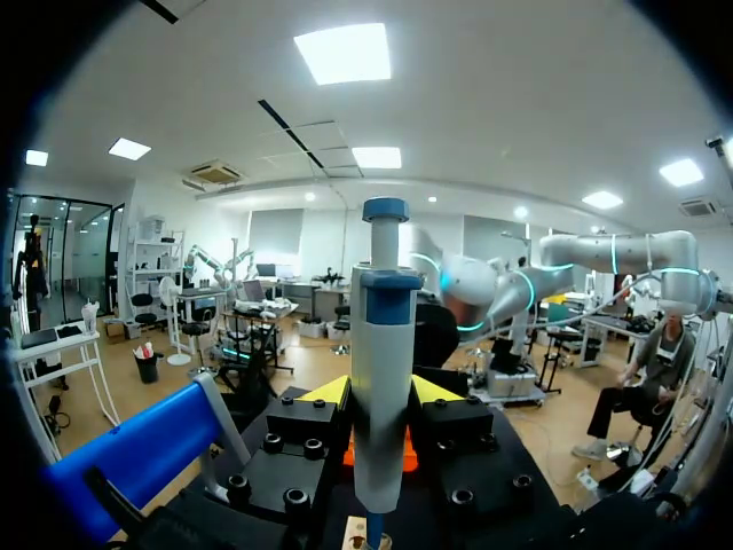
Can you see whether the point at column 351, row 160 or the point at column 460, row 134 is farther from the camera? point at column 351, row 160
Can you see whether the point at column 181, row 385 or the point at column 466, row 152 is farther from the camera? point at column 466, row 152
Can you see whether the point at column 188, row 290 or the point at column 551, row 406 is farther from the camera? point at column 188, row 290
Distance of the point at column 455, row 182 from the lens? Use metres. 3.47
